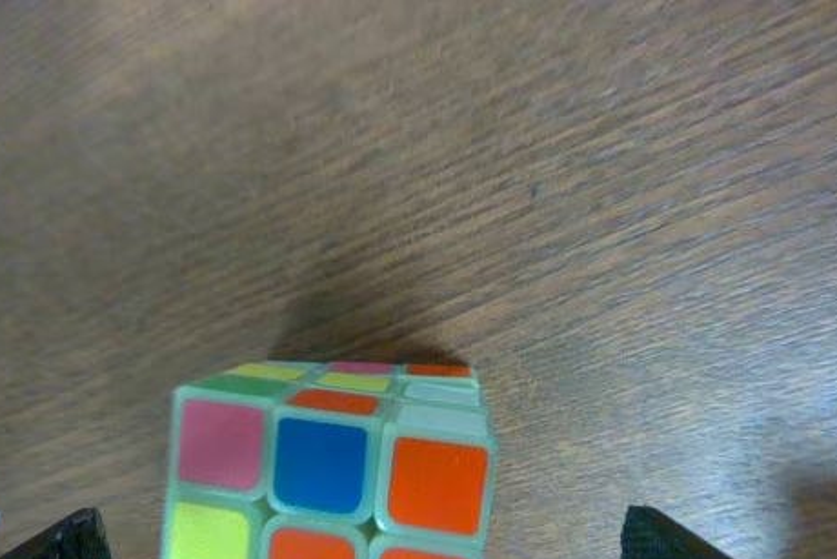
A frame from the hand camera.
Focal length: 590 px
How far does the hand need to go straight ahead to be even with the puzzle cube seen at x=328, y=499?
6mm

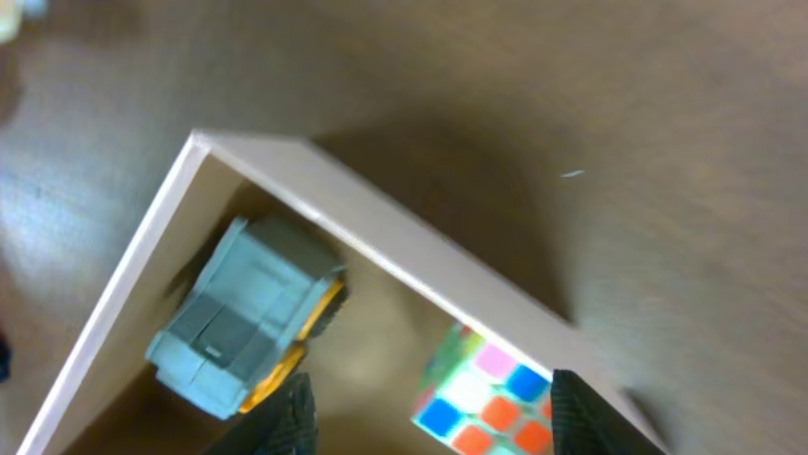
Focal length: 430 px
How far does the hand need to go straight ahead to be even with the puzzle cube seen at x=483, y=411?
70mm

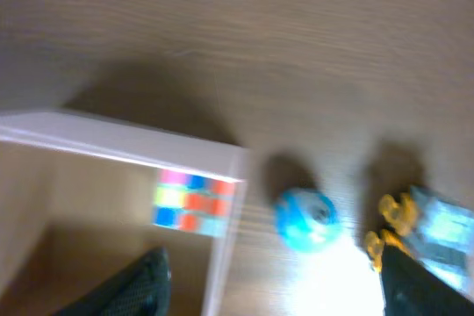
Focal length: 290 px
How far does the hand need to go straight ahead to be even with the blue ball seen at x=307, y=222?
128mm

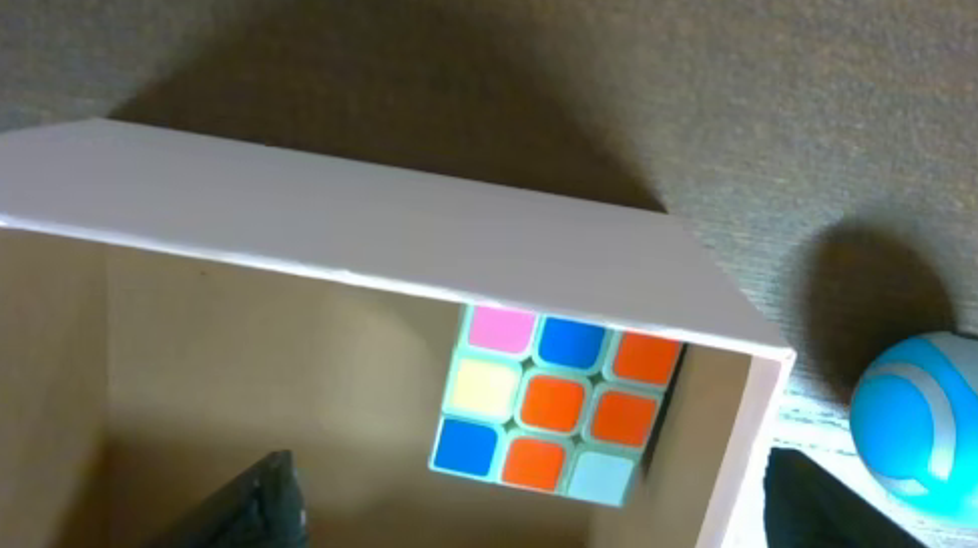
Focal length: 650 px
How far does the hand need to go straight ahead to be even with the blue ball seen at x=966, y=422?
75mm

